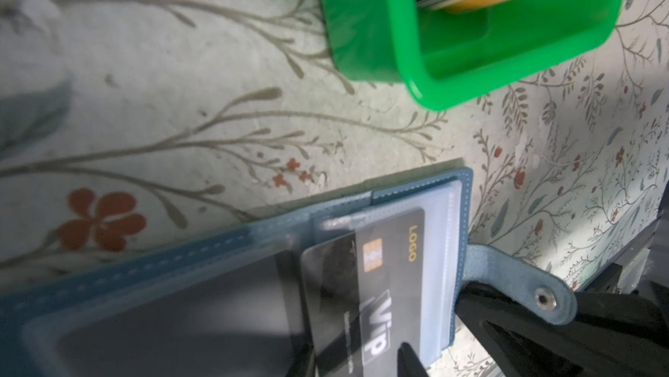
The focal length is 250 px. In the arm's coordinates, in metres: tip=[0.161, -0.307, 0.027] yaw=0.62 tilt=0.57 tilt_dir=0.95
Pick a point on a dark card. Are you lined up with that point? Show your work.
Dark card: pixel (363, 269)
Where the gripper would land: (345, 350)
Gap right in the image ~ 0.008 m
Gap up in the image ~ 0.030 m
Image right, in the arm's axes = (cos(yaw), sin(yaw)) = (cos(0.62), sin(0.62)) = (0.814, 0.581)
Image up, in the arm's axes = (-sin(yaw), cos(yaw)) = (-0.581, 0.814)
Move = gap right * image right + gap up * image up = 0.008 * (0.814, 0.581) + 0.030 * (-0.581, 0.814) = (-0.011, 0.029) m
New position = tip + move = (0.161, -0.307) + (-0.011, 0.029) = (0.150, -0.278) m
Distance to move = sqrt((-0.011)**2 + 0.029**2) = 0.031 m
Lined up (within 0.02 m)? 0.031 >= 0.02, so no
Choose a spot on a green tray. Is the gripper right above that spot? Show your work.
Green tray: pixel (408, 45)
Where the gripper would land: (345, 350)
Gap right in the image ~ -0.006 m, after correcting for the viewing angle (in raw pixels, the point is right of the landing spot)
Gap up in the image ~ 0.089 m
Image right, in the arm's axes = (cos(yaw), sin(yaw)) = (cos(0.62), sin(0.62)) = (0.814, 0.581)
Image up, in the arm's axes = (-sin(yaw), cos(yaw)) = (-0.581, 0.814)
Move = gap right * image right + gap up * image up = -0.006 * (0.814, 0.581) + 0.089 * (-0.581, 0.814) = (-0.057, 0.069) m
New position = tip + move = (0.161, -0.307) + (-0.057, 0.069) = (0.104, -0.238) m
Distance to move = sqrt((-0.057)**2 + 0.069**2) = 0.089 m
Lined up (within 0.02 m)? 0.089 >= 0.02, so no
